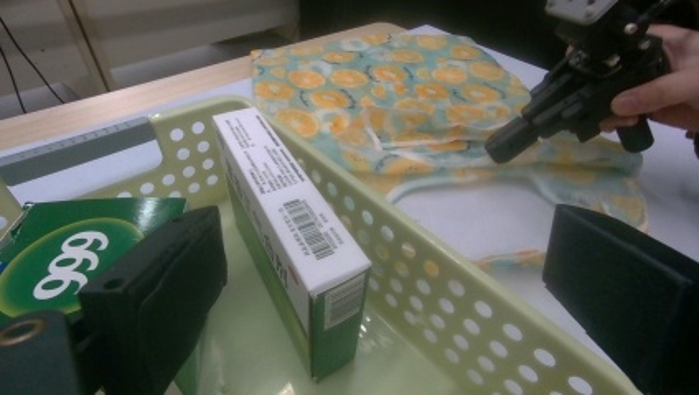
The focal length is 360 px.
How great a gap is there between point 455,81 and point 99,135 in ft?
1.377

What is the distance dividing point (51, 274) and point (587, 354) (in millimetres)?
217

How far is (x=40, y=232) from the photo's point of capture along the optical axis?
0.537 feet

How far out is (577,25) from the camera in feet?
0.843

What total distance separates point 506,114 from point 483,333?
0.334 m

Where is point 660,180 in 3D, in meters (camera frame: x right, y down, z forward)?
(0.321, -0.018, 0.367)

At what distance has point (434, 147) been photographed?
374 millimetres

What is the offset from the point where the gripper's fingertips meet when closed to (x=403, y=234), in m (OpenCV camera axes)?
(0.017, 0.011, 0.069)

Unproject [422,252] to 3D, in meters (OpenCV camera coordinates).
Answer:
(0.036, 0.027, 0.176)

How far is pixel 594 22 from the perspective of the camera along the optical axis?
24.1 cm

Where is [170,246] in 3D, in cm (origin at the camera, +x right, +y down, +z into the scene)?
(-3.8, 1.0, 7.5)

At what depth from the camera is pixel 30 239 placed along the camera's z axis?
16.1cm

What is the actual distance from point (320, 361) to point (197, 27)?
5.477 ft

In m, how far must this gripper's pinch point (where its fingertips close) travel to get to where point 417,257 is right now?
0.075

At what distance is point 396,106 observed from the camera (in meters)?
0.427

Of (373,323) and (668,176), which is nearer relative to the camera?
(373,323)

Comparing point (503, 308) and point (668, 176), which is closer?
point (503, 308)

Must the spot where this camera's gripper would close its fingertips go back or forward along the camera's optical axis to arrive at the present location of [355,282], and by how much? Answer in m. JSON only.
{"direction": "forward", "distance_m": 0.032}

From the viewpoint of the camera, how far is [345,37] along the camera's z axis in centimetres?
63.5

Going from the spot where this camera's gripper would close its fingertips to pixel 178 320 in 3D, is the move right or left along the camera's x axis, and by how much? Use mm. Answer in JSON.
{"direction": "left", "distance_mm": 45}

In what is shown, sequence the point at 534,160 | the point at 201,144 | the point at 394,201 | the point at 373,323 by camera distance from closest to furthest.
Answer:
the point at 373,323
the point at 201,144
the point at 394,201
the point at 534,160

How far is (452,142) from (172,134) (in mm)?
269

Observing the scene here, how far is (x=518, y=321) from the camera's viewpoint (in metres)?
0.150

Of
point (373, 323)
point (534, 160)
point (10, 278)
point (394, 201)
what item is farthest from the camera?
point (534, 160)

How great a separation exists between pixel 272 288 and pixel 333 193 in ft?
0.219

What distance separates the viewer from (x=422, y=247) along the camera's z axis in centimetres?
17.5
